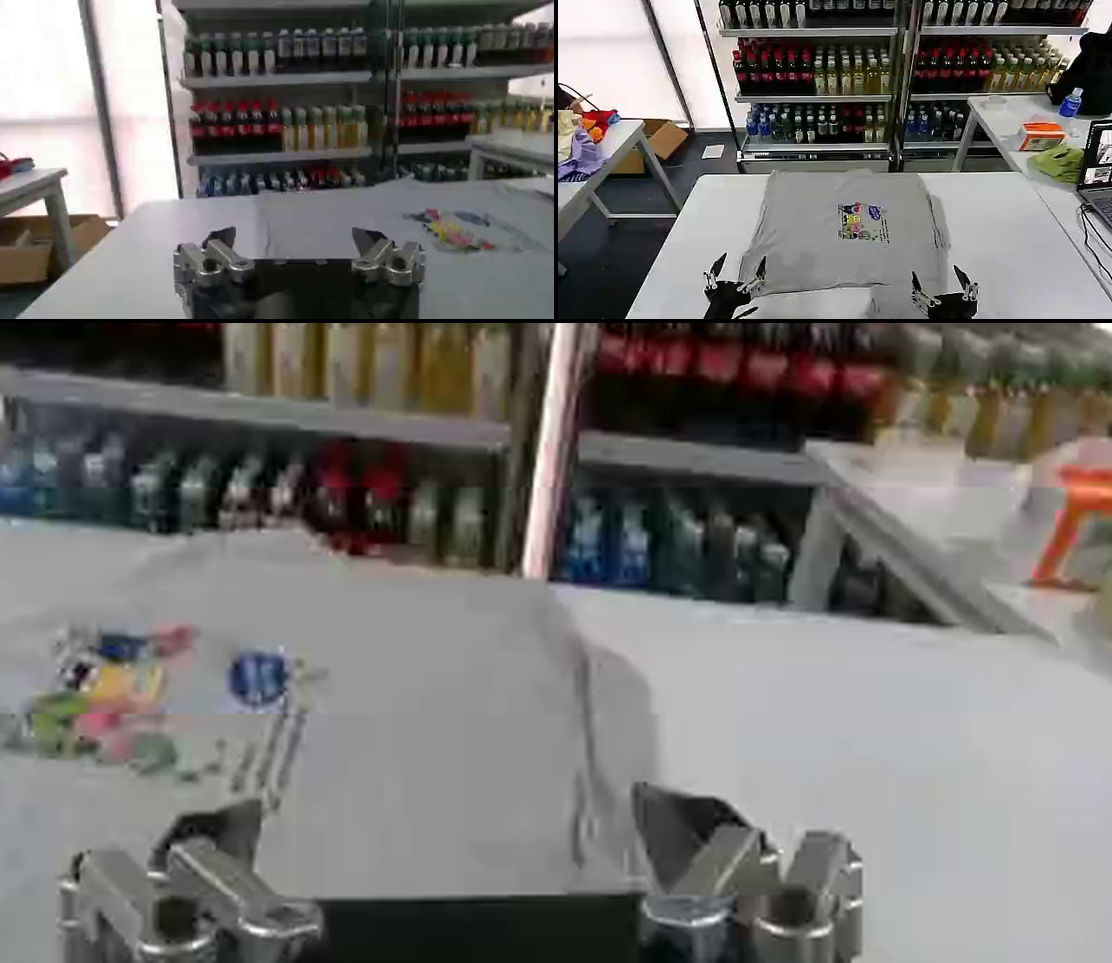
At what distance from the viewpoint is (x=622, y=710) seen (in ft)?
1.776

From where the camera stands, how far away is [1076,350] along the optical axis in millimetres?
1453

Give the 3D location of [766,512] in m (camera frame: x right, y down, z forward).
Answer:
(0.350, -0.223, 1.639)

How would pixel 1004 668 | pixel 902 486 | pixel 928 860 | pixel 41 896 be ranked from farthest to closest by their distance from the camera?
pixel 902 486 > pixel 1004 668 > pixel 928 860 > pixel 41 896

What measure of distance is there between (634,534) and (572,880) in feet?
3.707

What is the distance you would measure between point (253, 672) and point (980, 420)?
126.6 centimetres

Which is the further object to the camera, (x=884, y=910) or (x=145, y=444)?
(x=145, y=444)

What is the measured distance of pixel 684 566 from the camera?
147.6 centimetres

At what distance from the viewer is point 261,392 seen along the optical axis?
1.325 meters

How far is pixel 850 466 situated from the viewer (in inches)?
46.41

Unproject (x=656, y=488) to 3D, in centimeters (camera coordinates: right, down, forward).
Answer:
(16.4, -26.1, 161.6)

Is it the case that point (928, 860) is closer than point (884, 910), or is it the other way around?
point (884, 910)

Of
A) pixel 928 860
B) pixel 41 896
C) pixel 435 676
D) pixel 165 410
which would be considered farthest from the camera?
pixel 165 410

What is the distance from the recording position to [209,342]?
1.306 meters

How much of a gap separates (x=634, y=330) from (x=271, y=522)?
60.5 cm

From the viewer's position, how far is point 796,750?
538 millimetres

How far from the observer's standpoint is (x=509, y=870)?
397mm

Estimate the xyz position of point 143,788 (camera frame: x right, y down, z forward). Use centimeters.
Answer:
(-18.4, 6.6, 40.1)

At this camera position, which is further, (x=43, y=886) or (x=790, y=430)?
(x=790, y=430)

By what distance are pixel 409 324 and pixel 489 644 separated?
0.877 m

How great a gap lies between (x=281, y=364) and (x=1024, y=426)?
1.086 metres

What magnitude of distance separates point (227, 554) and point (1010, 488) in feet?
3.112

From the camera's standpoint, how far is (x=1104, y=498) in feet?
2.735
